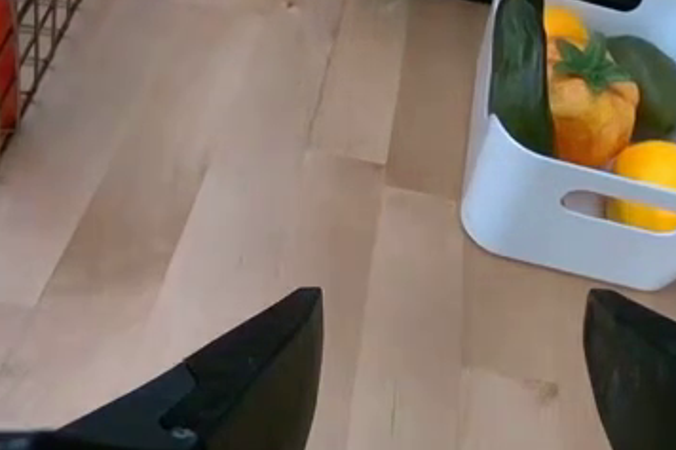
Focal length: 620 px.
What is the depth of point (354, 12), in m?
0.434
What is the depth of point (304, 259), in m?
0.303
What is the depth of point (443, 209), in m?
0.339
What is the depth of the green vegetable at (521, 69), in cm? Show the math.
Real size ≈ 2.6 cm
Edges: (492, 72), (545, 67)
Size in the image = √((545 - 492)² + (72 - 67)²) = 53 px
Depth = focal length × real size / size in the image = 620 × 2.6 / 53 = 30.4 cm
